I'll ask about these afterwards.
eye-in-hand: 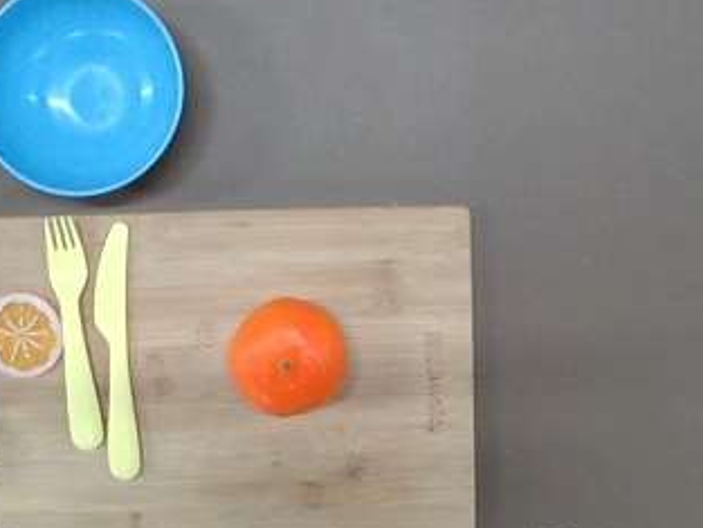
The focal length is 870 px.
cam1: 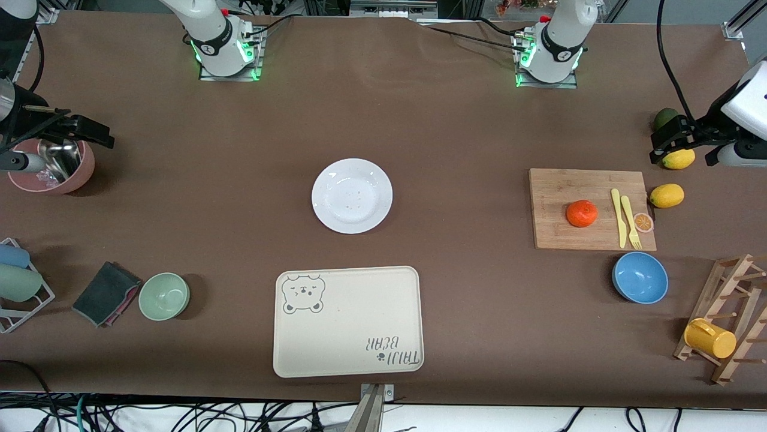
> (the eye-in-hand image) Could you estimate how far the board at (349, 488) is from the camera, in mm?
596 millimeters.
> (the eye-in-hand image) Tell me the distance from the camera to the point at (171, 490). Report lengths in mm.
596 millimeters.
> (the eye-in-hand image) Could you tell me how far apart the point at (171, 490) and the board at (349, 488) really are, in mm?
121 millimeters.
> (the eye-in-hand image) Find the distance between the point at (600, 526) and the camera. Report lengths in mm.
611 millimeters.
